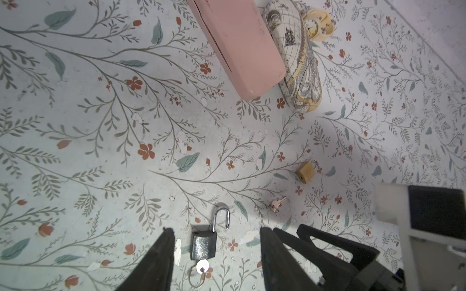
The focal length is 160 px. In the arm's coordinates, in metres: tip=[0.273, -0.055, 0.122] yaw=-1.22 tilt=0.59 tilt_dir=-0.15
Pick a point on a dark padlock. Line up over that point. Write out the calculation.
Dark padlock: pixel (204, 238)
Spot straight below the gripper: (188, 191)
Error right in the image ≈ 0.019 m
Error up in the image ≈ -0.054 m
Image right, in the arm's axes = (cos(yaw), sin(yaw)) = (cos(-1.22), sin(-1.22)) = (0.344, -0.939)
Image up, in the arm's axes = (-sin(yaw), cos(yaw)) = (0.939, 0.344)
Move = error right * image right + error up * image up = 0.019 * (0.344, -0.939) + (-0.054) * (0.939, 0.344) = (-0.044, -0.036) m
Target = tip + move = (0.273, -0.055) + (-0.044, -0.036) = (0.229, -0.091) m
Length of the move = sqrt((-0.044)^2 + (-0.036)^2) = 0.057 m
Lined up to begin with (within 0.02 m)? 0.057 >= 0.02, so no
